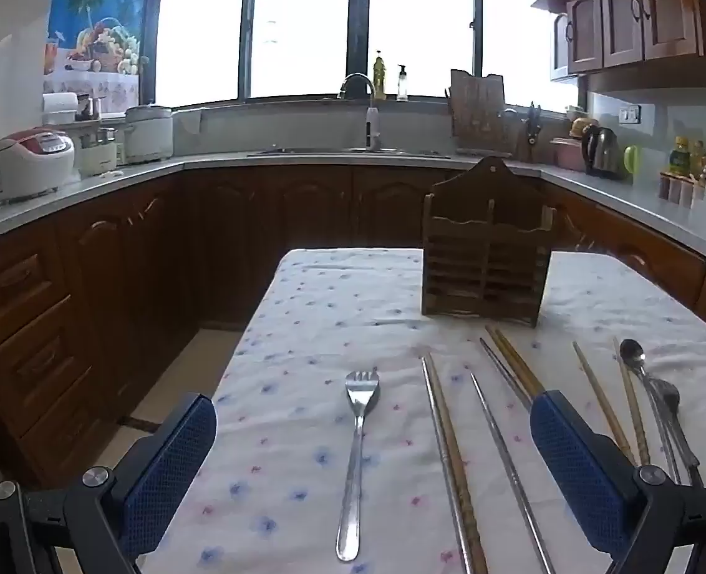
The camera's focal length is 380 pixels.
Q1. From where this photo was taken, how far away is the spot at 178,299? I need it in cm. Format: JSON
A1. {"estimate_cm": 146.1}

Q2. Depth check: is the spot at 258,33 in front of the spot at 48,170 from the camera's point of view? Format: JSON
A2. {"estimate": false}

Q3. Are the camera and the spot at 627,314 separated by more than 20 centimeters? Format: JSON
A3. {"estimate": true}

